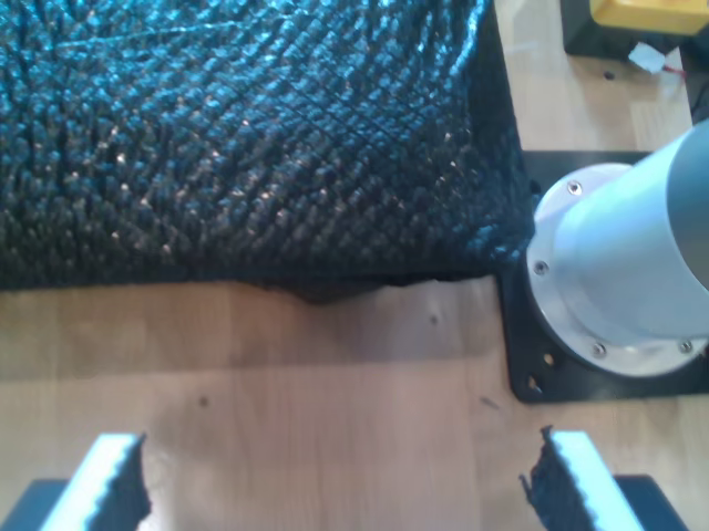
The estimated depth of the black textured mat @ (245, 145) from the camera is 27.7 centimeters.
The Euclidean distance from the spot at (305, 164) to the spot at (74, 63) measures 10.1 centimeters.
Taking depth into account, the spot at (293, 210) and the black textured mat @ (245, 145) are 3.3 centimeters apart.
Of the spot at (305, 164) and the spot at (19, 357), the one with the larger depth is the spot at (19, 357).
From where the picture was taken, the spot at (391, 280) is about 30.2 centimeters away.
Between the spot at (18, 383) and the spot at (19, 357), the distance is 1.3 centimeters.
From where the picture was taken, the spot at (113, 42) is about 28.1 centimeters away.
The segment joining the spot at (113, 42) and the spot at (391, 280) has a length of 15.3 centimeters.
